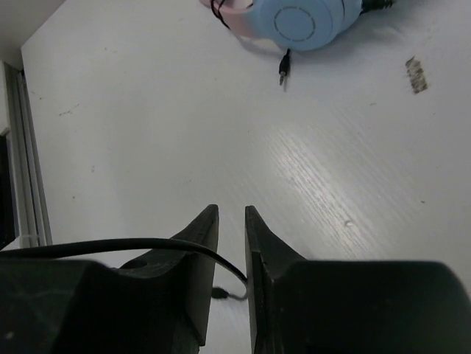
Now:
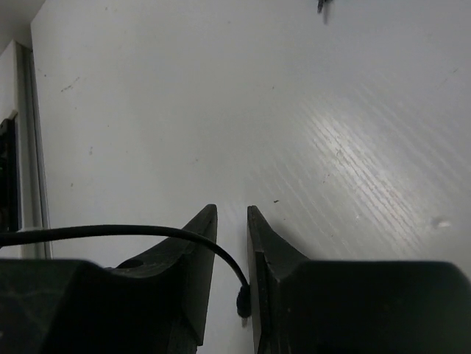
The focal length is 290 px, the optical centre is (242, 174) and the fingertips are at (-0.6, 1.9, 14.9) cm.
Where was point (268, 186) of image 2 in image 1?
[244, 201]
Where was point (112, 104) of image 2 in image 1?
[113, 131]
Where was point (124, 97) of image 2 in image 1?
[124, 126]
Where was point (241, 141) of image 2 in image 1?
[224, 168]
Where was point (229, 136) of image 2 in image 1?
[215, 163]
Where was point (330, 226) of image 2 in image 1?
[285, 228]
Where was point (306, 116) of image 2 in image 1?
[270, 153]
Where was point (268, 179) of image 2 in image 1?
[244, 196]
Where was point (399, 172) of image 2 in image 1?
[327, 192]
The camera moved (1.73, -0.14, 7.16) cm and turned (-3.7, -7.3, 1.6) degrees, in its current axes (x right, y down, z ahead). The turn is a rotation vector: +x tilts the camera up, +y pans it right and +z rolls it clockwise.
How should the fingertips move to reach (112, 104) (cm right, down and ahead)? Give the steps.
In image 1: (113, 131)
Lens distortion: small
With the camera's turn undone = (113, 131) rotated by (3.7, 7.3, -1.6) degrees = (153, 117)
Disparity in x = 153 - 112 = 41 px
Pixels from centre = 153 - 242 = -89 px
Depth = (focal length * move right - pixels from centre * move ahead) / disparity = (290 * 1.73 - (-89) * 7.16) / 41 = (501.7 - (-637.24)) / 41 = 1138.94 / 41 = 27.8 cm
Right of the camera = (x - centre x) * depth / focal length = (112 - 242) * 27.8 / 290 = -12.5 cm
Down from the camera = (y - centre y) * depth / focal length = (104 - 174) * 27.8 / 290 = -6.7 cm
From the fingertips = (right, down, depth) - fingertips = (-12.5, -6.7, 27.8) - (-0.6, 1.9, 14.9) = (-11.9, -8.6, 12.9) cm
Between the fingers? no
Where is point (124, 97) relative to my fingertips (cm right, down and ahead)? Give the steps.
In image 1: (124, 126)
Lens distortion: small
With the camera's turn undone = (124, 126) rotated by (3.7, 7.3, -1.6) degrees = (163, 112)
Disparity in x = 163 - 124 = 39 px
Pixels from centre = 163 - 242 = -79 px
Depth = (focal length * move right - pixels from centre * move ahead) / disparity = (290 * 1.73 - (-79) * 7.16) / 39 = (501.7 - (-565.64)) / 39 = 1067.34 / 39 = 27.4 cm
Right of the camera: about -11.3 cm
Down from the camera: about -7.3 cm
From the fingertips = (right, down, depth) - fingertips = (-11.3, -7.3, 27.4) - (-0.6, 1.9, 14.9) = (-10.7, -9.2, 12.5) cm
Between the fingers? no
